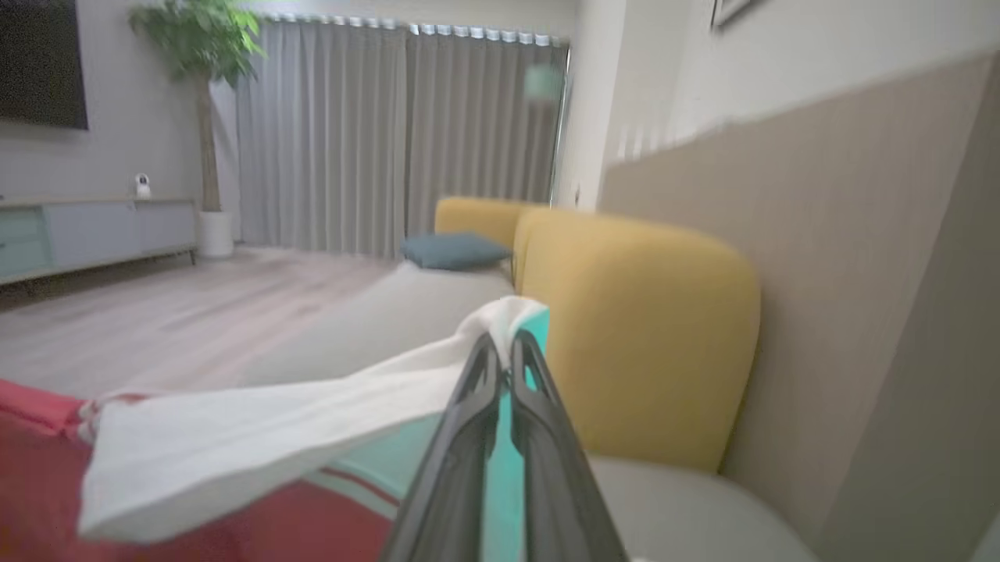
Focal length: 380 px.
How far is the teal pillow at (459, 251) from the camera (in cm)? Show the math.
Physical span ≈ 50.0 cm
Opposite edges: (403, 255), (507, 248)
Span in the image = √((507 − 403)² + (255 − 248)²) = 104 px
Distance = focal length × physical span ÷ span in the image = 380 × 50.0 ÷ 104 = 182.7 cm
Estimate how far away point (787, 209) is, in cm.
58.3
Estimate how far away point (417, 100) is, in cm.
348.7
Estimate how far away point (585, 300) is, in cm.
58.6
